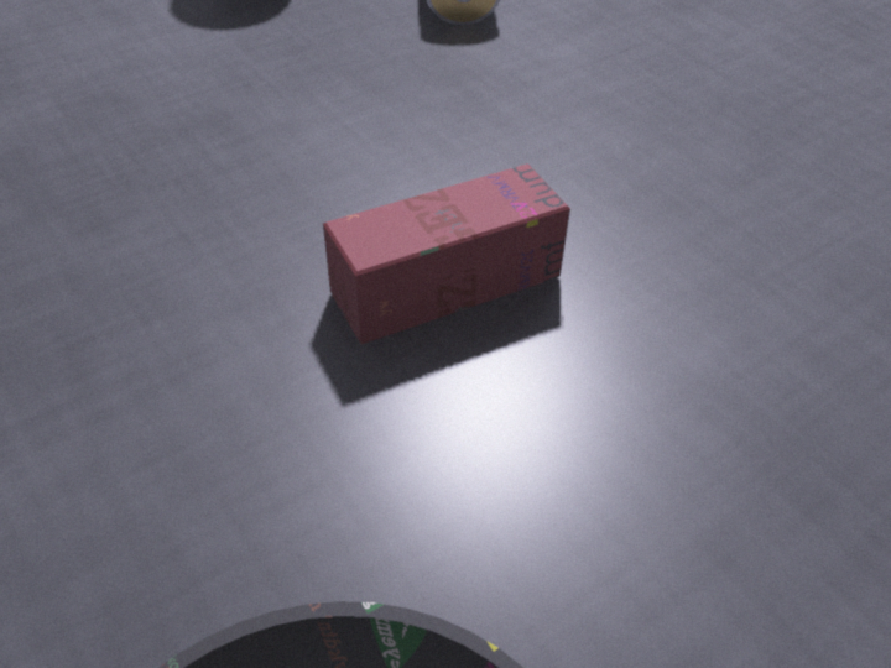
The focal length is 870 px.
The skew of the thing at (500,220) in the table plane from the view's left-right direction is 27 deg.
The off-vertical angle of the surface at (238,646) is 15 deg.
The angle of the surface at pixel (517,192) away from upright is 90 deg.
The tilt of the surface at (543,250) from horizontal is 90 deg.
